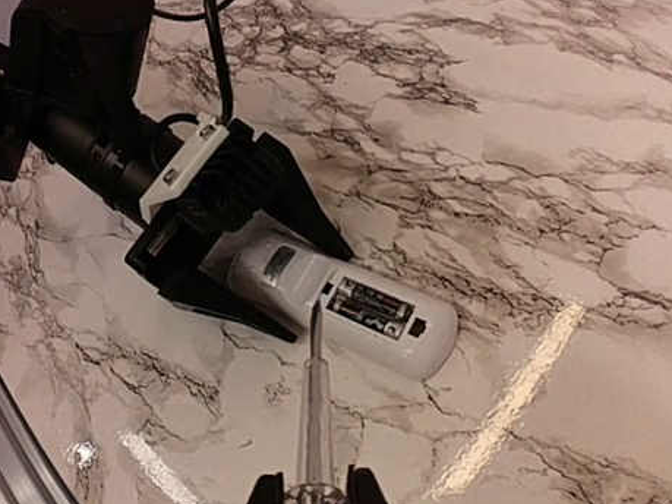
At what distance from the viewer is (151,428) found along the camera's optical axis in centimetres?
28.5

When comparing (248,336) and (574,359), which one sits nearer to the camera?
(574,359)

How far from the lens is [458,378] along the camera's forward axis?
0.859 ft

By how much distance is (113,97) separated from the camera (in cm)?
22.9

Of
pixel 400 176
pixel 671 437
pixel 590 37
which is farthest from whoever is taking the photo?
pixel 590 37

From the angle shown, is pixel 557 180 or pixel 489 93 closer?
pixel 557 180

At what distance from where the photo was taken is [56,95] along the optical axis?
23.0 cm

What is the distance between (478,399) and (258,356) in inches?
5.07

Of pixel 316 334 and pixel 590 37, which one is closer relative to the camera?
pixel 316 334

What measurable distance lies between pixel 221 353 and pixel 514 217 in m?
0.20

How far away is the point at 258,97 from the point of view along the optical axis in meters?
0.41

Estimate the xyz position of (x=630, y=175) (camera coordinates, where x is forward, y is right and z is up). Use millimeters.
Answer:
(294, 195, 49)

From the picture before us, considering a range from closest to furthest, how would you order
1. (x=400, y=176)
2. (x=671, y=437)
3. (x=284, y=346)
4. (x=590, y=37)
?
(x=671, y=437)
(x=284, y=346)
(x=400, y=176)
(x=590, y=37)

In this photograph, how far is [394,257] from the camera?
0.31 m

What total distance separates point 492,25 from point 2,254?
0.48 meters

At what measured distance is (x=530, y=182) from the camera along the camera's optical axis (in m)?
0.31

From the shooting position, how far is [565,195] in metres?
0.30

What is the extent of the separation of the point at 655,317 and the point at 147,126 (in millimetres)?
308

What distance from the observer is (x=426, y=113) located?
35.6 cm

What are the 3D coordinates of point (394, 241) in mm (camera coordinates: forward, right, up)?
(311, 36, 7)

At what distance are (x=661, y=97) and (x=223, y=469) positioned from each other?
394mm

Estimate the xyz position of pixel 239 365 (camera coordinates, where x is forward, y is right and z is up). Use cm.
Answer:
(29.4, -5.7, -6.8)

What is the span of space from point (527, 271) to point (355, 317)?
10.5 cm
